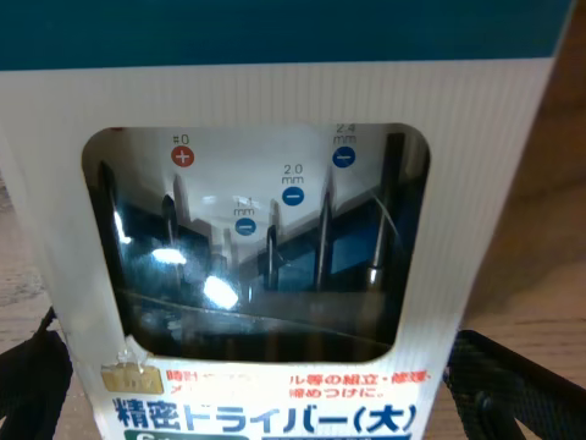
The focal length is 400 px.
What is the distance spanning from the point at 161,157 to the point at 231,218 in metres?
0.017

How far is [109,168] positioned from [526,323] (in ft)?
0.352

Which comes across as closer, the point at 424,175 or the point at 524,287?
the point at 424,175

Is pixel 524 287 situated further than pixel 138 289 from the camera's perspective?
Yes

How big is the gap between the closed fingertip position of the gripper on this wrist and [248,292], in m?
0.025

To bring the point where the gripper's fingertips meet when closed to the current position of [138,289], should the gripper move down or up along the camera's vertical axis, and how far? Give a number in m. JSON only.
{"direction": "up", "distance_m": 0.022}

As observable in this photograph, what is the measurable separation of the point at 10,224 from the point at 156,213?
37 millimetres

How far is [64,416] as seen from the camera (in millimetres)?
115

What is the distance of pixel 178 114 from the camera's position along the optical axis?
2.02 inches

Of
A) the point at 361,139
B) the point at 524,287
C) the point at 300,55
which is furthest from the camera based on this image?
the point at 524,287

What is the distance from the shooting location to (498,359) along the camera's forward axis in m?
0.085

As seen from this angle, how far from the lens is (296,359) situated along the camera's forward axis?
2.95 inches

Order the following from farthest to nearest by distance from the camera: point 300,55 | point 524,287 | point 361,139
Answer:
point 524,287
point 361,139
point 300,55

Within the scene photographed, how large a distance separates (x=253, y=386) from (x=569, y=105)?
8.1 centimetres

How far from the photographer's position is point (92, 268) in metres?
0.063

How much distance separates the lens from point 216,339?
0.076 metres

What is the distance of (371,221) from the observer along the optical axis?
0.247ft

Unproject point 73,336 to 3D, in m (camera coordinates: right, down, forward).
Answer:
(-0.041, 0.022, 0.070)

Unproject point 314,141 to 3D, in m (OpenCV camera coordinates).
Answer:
(0.004, -0.014, 0.070)

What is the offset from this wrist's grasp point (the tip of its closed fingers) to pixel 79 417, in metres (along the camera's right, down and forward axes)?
(-0.056, 0.027, 0.021)

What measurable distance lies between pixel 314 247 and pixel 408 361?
0.027m

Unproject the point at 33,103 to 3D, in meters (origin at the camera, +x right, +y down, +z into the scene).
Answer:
(-0.034, -0.016, 0.049)

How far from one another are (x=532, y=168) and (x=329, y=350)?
0.183 ft

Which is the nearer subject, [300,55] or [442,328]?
[300,55]

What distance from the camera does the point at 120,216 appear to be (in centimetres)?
7.0

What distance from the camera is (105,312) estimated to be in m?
0.068

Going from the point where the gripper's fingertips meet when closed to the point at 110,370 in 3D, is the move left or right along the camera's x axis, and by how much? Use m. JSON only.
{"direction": "left", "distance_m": 0.027}
